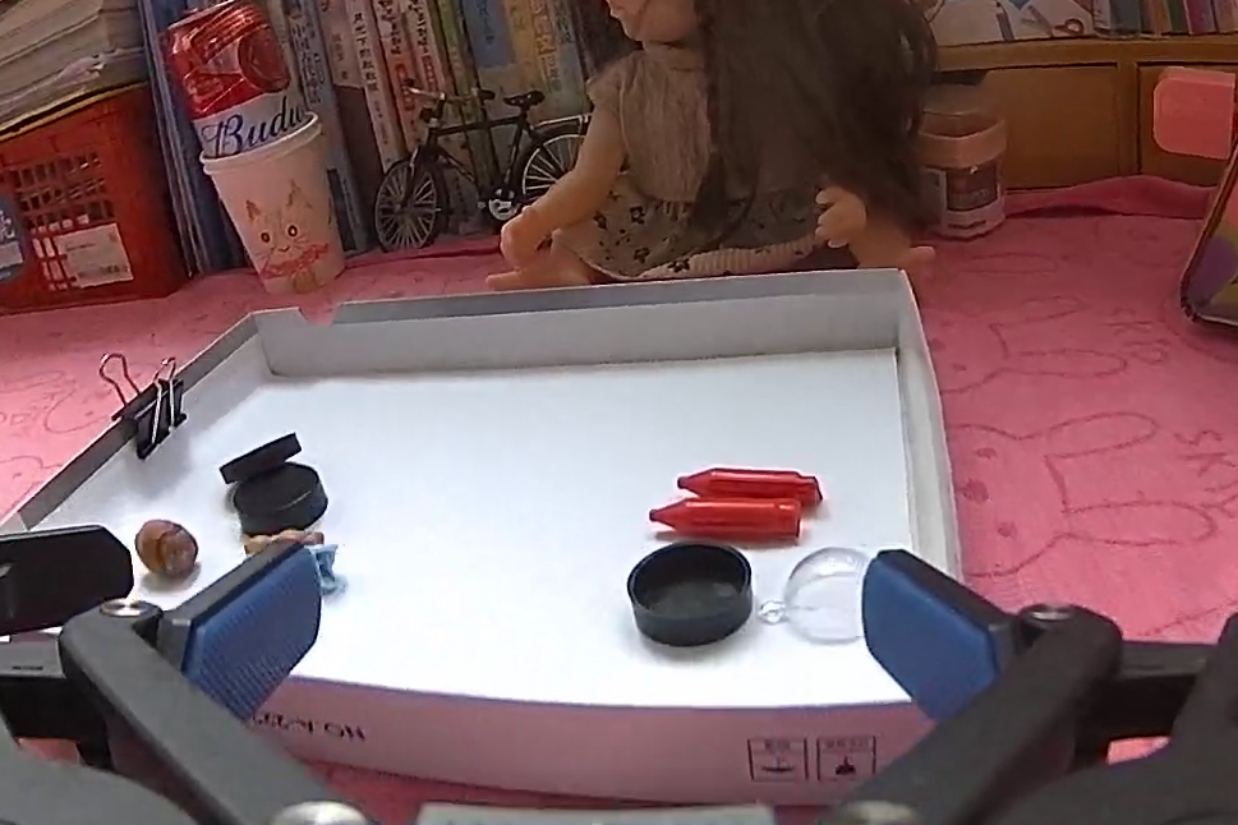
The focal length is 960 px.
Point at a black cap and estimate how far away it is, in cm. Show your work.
Location: (690, 594)
Edges: (627, 594), (753, 594)
Apparent size = 753 - 627 = 126 px
Actual size ≈ 3.4 cm
Depth = focal length × actual size / apparent size = 960 × 3.4 / 126 = 25.9 cm
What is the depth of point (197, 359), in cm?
39.4
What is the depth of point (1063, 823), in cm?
5.2
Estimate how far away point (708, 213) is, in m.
0.462
